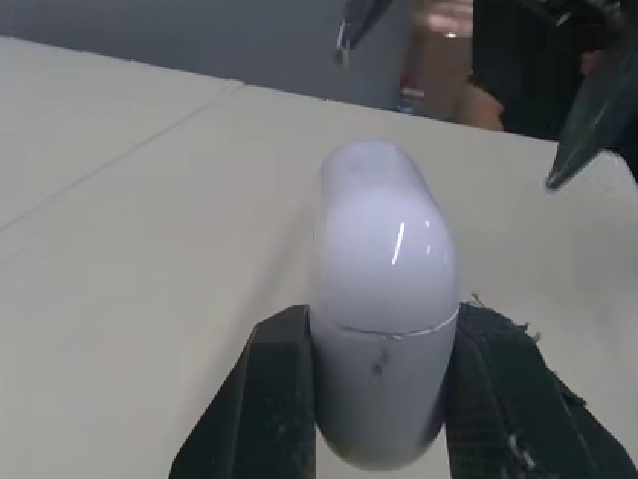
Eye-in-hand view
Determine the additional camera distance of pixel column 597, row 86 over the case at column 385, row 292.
8.4 centimetres.
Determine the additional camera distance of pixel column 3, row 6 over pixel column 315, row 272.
69.5 centimetres.
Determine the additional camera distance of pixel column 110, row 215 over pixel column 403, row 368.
28.0 centimetres.
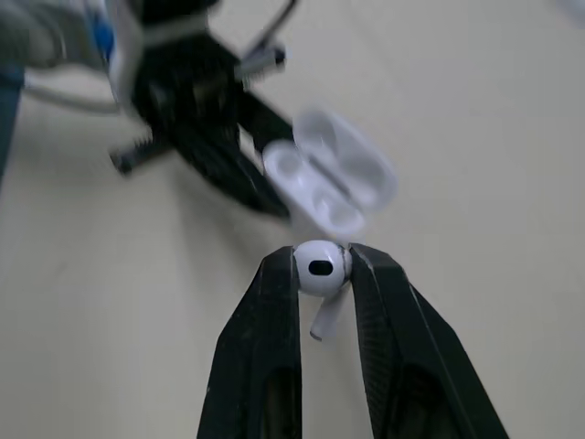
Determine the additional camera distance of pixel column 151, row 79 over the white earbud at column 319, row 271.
7.4 centimetres.
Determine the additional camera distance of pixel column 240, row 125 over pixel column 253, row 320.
12.5 centimetres.
